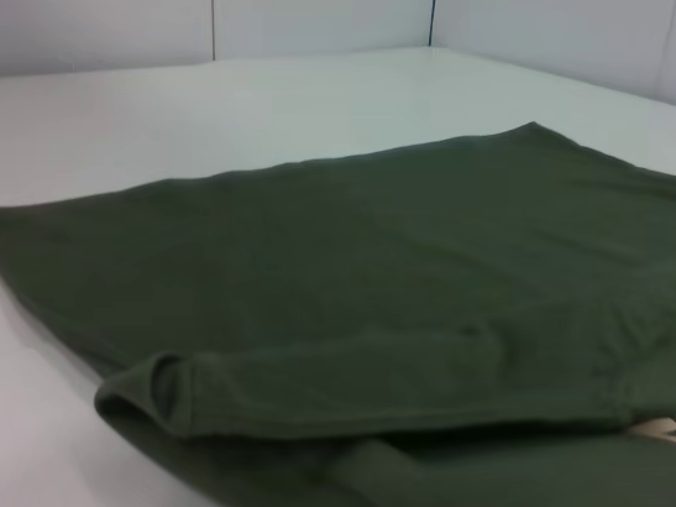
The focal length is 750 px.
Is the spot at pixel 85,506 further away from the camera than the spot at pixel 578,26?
no
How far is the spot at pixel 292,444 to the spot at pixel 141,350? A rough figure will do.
Around 10 cm.
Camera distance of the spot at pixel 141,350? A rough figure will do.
35 cm.
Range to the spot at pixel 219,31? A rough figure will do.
It's roughly 98 cm from the lens.
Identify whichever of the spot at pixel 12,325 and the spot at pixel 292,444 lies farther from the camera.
The spot at pixel 12,325 is the farther one.
